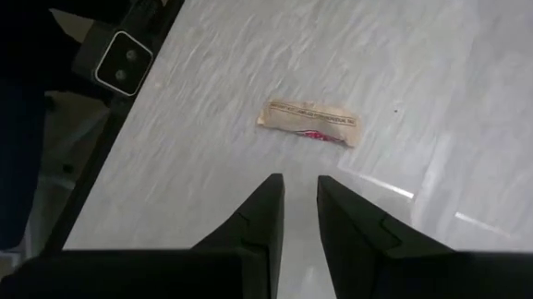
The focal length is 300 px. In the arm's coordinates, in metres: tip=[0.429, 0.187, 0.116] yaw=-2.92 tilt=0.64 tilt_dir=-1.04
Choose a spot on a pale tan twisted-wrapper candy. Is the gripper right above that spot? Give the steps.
Pale tan twisted-wrapper candy: at (295, 116)
Going straight down, the gripper lands at: (325, 198)
Gap right in the image ≈ -0.018 m
Gap up in the image ≈ 0.056 m
Image right, in the arm's axes = (cos(yaw), sin(yaw)) = (cos(-2.92), sin(-2.92)) = (-0.976, -0.220)
Image up, in the arm's axes = (-sin(yaw), cos(yaw)) = (0.220, -0.976)
Move = gap right × image right + gap up × image up = -0.018 × (-0.976, -0.220) + 0.056 × (0.220, -0.976) = (0.030, -0.051) m
Goal = tip + move = (0.429, 0.187) + (0.030, -0.051) = (0.459, 0.136) m
Distance to move = √(0.030² + (-0.051)²) = 0.059 m
Lined up (within 0.02 m)? 0.059 ≥ 0.02, so no
